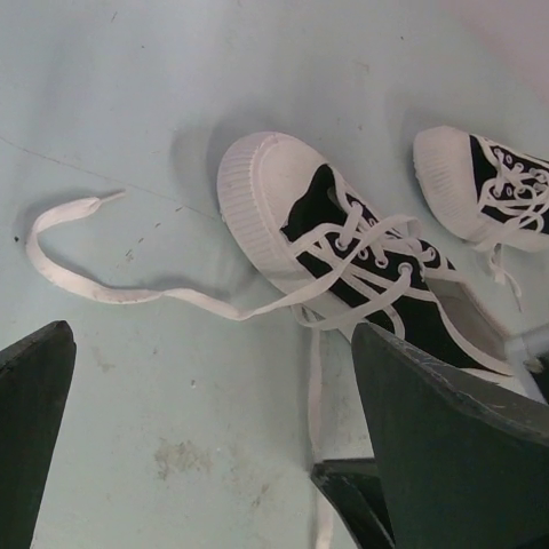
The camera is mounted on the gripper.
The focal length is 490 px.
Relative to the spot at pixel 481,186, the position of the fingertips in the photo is lower.
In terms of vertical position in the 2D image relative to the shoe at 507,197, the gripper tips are further down.
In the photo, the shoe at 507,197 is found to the right of the gripper.
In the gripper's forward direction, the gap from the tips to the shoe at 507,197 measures 10.2 in.
